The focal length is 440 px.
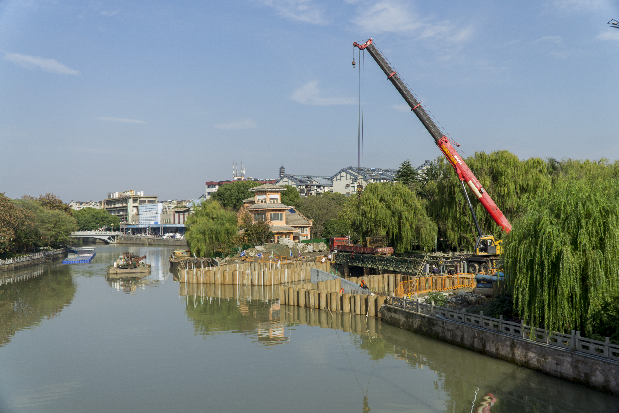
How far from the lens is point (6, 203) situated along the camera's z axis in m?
63.7

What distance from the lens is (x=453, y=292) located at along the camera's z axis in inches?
1093

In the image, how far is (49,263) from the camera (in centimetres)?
7631

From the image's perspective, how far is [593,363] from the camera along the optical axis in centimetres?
1526

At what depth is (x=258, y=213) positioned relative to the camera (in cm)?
7056

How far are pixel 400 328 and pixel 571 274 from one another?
11.3 m

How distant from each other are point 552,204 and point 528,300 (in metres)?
4.06

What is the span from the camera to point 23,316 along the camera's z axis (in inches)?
1291

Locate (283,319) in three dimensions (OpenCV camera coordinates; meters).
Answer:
(-1.83, 7.81, 30.20)

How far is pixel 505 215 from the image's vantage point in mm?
42875

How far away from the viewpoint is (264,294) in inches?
1572

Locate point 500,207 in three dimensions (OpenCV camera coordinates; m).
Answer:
(18.52, 0.08, 42.22)

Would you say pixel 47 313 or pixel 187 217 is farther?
pixel 187 217

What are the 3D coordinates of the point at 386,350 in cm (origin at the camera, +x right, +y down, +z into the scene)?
(405, 755, 2291)

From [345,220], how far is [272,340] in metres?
49.3

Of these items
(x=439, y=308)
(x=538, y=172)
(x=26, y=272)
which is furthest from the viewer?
(x=26, y=272)

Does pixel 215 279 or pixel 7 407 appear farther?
pixel 215 279

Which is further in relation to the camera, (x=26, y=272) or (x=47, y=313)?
(x=26, y=272)

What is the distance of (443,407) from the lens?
1608 centimetres

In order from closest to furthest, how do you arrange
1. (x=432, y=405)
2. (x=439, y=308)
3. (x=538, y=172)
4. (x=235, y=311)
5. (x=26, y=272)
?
(x=432, y=405), (x=439, y=308), (x=235, y=311), (x=538, y=172), (x=26, y=272)

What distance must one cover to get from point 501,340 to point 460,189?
25.4 m

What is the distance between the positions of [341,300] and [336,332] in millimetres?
4305

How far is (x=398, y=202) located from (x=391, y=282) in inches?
527
